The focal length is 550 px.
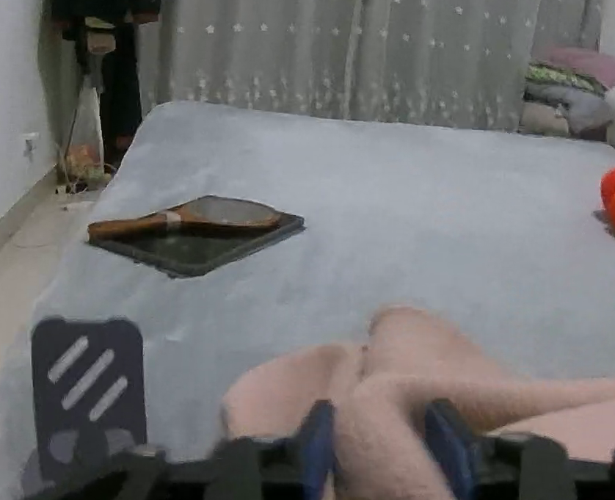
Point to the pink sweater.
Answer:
[562,411]

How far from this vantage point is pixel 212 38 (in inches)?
90.94

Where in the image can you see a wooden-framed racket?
(191,216)

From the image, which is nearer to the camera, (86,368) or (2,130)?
(86,368)

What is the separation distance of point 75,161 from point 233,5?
0.967 meters

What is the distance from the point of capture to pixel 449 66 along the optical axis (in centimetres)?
251.4

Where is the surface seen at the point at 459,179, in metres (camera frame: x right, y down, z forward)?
(0.295, -0.141, 1.036)

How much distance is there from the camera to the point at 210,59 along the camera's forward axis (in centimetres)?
234.2

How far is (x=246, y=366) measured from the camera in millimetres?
416

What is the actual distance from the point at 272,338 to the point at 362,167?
2.160 ft

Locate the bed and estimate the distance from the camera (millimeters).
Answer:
[415, 191], 940 millimeters

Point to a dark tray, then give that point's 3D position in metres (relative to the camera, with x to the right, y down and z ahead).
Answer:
[202, 250], at (-0.117, 0.000, 0.603)

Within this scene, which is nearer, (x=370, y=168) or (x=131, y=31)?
(x=370, y=168)

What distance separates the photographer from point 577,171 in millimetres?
1239

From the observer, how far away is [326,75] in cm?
245.7

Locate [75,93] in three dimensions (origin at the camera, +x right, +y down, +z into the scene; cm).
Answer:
(-106.1, -70.5, 223.7)

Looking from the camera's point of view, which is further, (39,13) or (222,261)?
(39,13)

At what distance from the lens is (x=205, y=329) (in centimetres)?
45.9

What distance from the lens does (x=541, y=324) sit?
0.518 m

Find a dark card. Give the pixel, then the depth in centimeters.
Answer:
(87, 393), 24.4 centimeters

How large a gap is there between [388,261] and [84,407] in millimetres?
457

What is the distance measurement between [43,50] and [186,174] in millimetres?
1576
